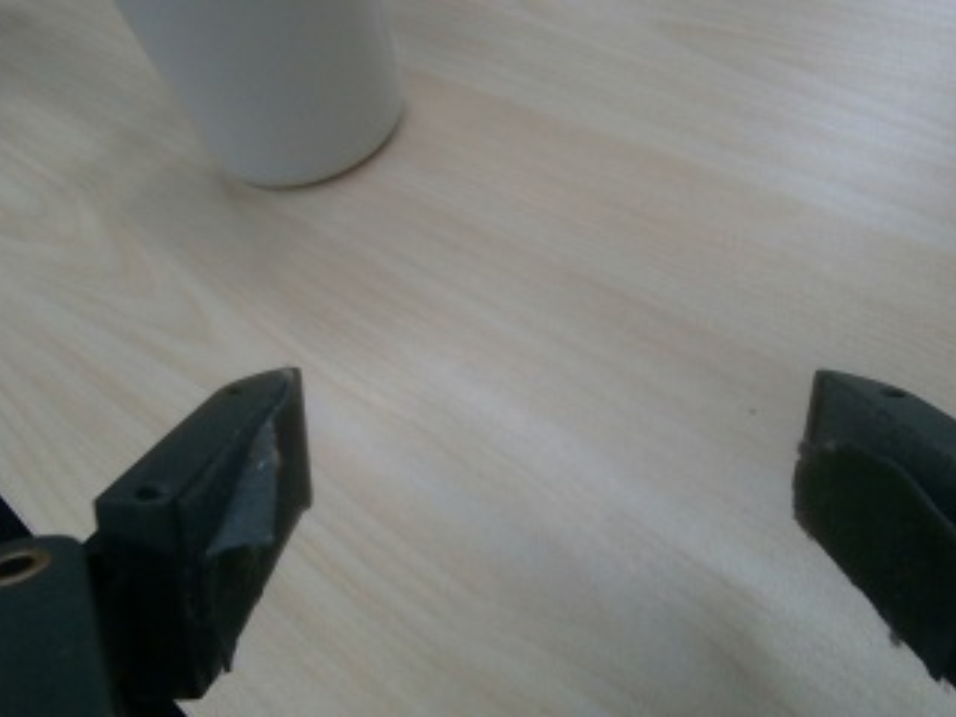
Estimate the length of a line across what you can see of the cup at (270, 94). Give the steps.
Real size ~ 6.9 cm
Opposite edges: (171, 94), (398, 94)
Apparent size = 398 - 171 = 227 px
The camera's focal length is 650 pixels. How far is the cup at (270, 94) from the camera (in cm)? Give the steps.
Depth = focal length * real size / apparent size = 650 * 6.9 / 227 = 19.8 cm
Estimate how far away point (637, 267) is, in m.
0.177
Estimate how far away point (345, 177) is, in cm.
21.5
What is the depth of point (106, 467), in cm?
16.3
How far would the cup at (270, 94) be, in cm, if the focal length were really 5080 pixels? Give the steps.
Depth = focal length * real size / apparent size = 5080 * 6.9 / 227 = 154.4 cm
